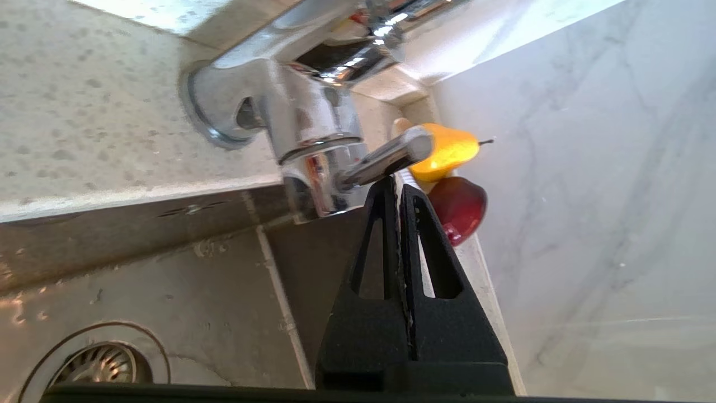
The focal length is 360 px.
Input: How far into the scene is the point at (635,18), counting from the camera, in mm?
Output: 418
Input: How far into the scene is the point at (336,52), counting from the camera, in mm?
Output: 185
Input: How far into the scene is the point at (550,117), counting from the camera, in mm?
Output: 464
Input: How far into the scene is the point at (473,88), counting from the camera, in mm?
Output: 493
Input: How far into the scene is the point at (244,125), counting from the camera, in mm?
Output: 212
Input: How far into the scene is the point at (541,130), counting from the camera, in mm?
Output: 470
